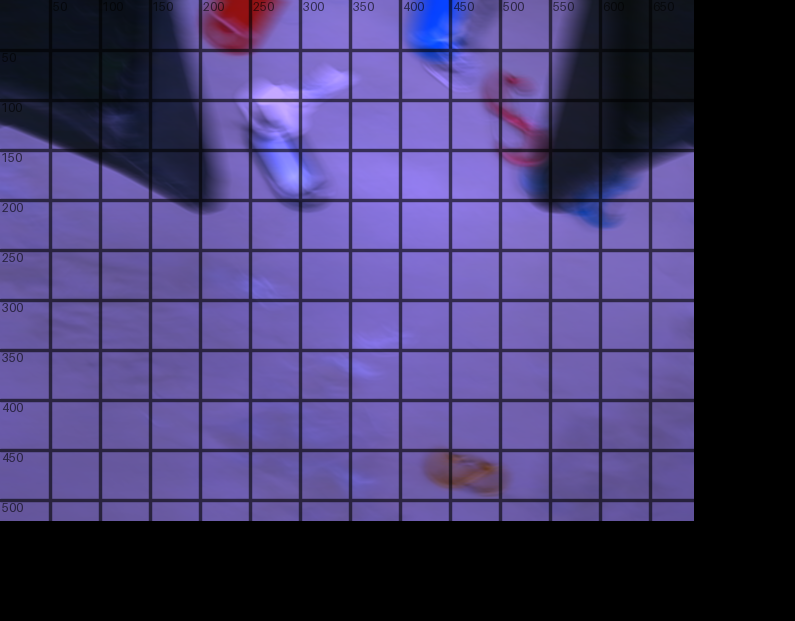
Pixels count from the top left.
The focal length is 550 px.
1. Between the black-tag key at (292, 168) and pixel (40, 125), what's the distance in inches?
7.2 inches
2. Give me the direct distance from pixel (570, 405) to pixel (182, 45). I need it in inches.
13.4 inches
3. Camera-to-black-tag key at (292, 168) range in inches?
10.6 inches
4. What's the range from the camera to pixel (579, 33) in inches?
4.6 inches
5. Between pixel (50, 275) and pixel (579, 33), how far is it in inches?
9.2 inches
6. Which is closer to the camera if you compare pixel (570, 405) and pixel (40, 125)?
pixel (40, 125)
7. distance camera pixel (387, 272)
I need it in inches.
11.8 inches
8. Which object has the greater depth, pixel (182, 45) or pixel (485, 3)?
pixel (485, 3)
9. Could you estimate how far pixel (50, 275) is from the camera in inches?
9.8 inches
